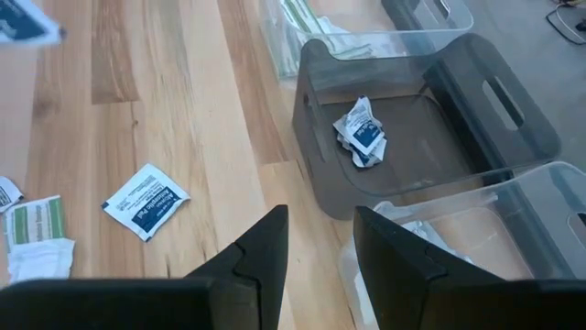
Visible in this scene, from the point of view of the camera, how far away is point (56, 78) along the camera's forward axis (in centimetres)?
26.6

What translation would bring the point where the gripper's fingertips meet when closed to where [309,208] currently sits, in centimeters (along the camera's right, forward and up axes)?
(0.3, 15.0, -1.8)

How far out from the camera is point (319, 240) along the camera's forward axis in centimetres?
24.8

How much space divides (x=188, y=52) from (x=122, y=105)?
0.088 metres

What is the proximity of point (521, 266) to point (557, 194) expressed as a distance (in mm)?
76

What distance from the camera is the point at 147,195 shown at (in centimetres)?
23.5

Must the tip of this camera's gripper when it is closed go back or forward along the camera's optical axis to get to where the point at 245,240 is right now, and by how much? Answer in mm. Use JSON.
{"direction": "back", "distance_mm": 33}

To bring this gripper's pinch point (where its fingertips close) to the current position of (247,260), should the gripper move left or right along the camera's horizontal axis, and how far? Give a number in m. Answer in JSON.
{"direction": "left", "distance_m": 0.021}

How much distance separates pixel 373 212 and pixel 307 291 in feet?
0.503

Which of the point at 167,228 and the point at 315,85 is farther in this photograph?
the point at 315,85

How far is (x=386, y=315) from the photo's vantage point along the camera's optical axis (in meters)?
0.078

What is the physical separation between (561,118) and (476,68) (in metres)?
1.924

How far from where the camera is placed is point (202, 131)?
0.272m

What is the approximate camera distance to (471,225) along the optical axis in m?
0.280

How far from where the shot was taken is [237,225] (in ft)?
0.790

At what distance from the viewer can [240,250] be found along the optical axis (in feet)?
0.230

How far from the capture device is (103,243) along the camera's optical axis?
0.216 meters

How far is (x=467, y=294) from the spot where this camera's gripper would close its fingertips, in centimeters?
6.4

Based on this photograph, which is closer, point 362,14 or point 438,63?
point 438,63

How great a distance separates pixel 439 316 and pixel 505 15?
268.8cm

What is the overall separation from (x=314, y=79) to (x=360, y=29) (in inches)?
5.88

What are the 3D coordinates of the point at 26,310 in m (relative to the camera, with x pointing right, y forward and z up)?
(-0.032, 0.036, -0.018)

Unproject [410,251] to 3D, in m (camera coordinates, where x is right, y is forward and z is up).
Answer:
(0.028, 0.070, -0.020)

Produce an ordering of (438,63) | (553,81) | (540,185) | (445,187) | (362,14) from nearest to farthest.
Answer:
(445,187)
(540,185)
(438,63)
(362,14)
(553,81)

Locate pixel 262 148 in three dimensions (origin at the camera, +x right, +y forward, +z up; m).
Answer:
(-0.028, 0.276, 0.017)

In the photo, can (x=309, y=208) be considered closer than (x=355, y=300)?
No

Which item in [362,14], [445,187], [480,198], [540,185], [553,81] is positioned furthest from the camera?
[553,81]
